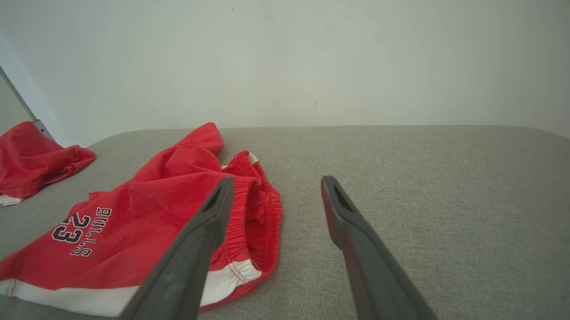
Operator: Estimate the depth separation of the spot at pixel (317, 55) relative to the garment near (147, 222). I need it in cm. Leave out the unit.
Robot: 26.6
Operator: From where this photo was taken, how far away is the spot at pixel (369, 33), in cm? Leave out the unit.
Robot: 46.0
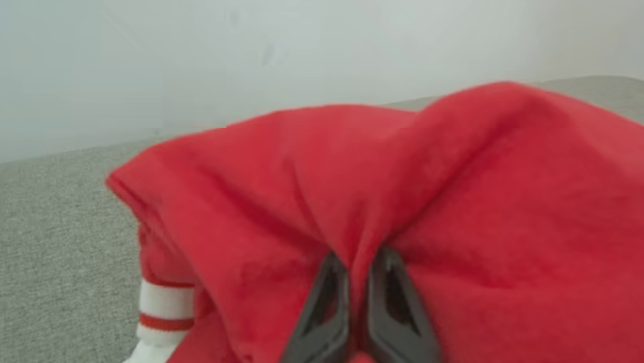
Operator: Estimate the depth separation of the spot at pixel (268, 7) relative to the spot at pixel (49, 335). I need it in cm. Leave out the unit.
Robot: 30.6
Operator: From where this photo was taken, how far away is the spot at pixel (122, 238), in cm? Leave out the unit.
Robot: 21.9
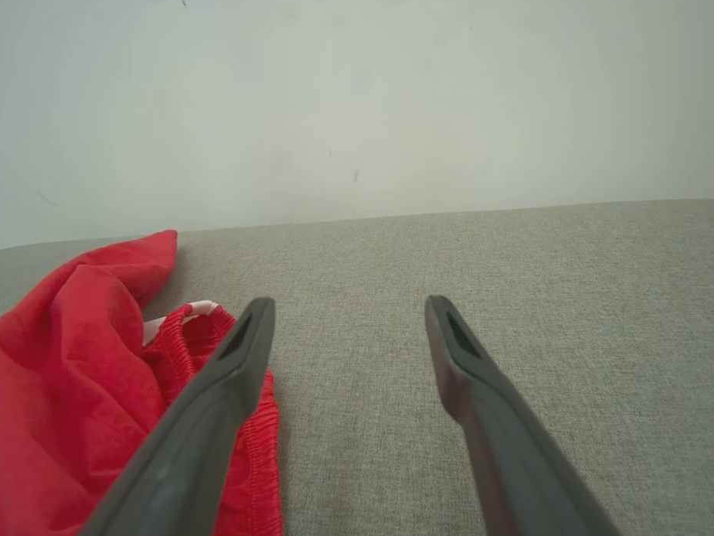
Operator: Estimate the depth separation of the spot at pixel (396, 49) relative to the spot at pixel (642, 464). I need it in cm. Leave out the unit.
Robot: 29.0
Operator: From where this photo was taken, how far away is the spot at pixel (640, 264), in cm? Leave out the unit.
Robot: 26.2
